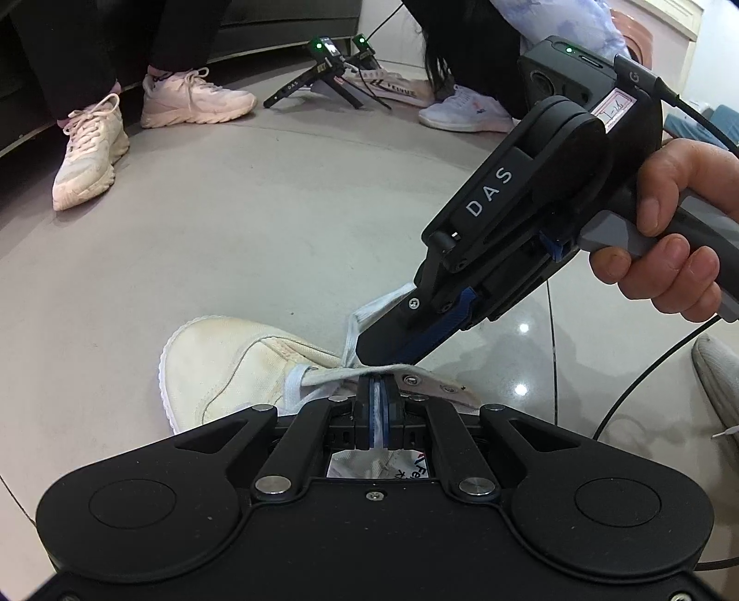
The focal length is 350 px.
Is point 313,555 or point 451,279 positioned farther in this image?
point 451,279

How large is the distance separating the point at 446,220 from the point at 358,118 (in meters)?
0.577

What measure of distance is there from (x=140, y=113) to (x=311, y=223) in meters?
0.576

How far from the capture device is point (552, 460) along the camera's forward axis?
64 mm

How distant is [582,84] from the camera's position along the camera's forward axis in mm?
120

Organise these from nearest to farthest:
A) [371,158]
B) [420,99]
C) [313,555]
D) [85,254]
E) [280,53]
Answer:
[313,555]
[85,254]
[371,158]
[420,99]
[280,53]

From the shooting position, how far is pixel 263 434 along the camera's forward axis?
0.087 metres

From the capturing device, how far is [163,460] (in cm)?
6.0

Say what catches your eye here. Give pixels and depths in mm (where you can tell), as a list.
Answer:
- cable [647,371]
- worn white canvas shoe [222,365]: 179 mm

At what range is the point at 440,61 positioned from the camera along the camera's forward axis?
62.5cm

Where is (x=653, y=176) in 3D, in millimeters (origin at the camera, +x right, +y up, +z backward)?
(132, 61, -114)

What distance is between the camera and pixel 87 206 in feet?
1.090

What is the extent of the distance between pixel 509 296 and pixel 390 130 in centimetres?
49.4

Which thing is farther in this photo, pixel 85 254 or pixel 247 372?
pixel 85 254

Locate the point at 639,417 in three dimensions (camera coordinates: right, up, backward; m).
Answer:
(0.223, -0.092, -0.215)

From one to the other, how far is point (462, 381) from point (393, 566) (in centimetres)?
19.7

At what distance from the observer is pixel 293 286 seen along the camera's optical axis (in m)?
0.274

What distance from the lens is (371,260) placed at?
12.02 inches
